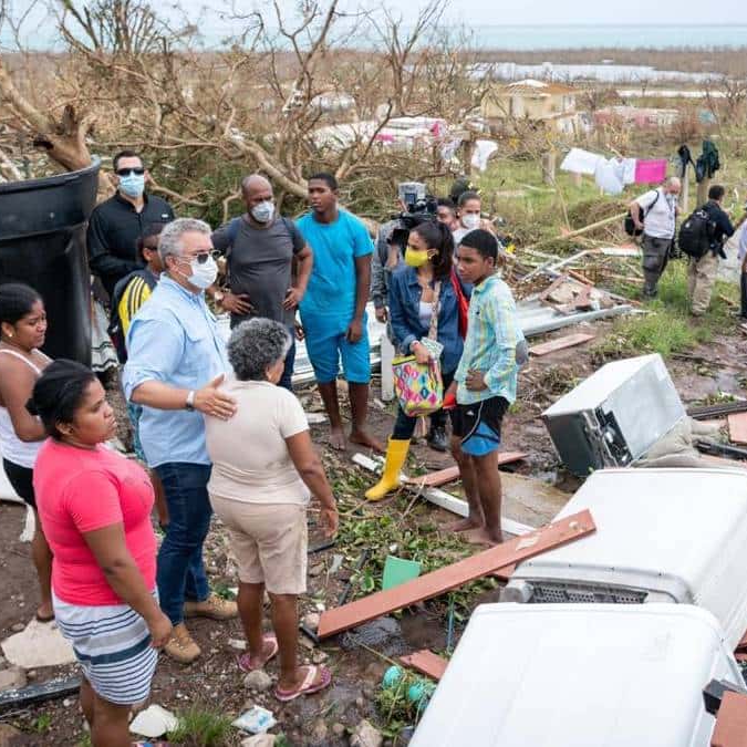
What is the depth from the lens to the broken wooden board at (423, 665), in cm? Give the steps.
Opposite edges: (400, 656), (441, 676)
Actual size across the view ≈ 20.0 cm
Apparent size = √((441 − 400)² + (676 − 656)²) = 46 px
Focal length ≈ 850 px
Distance from the camera = focal length × actual size / apparent size = 850 × 20.0 / 46 = 369.6 cm
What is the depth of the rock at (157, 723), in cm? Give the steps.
Opposite edges: (131, 721), (178, 721)
Actual size across the view ≈ 19.0 cm
Apparent size = 178 − 131 = 47 px
Distance from the camera = focal length × actual size / apparent size = 850 × 19.0 / 47 = 343.6 cm
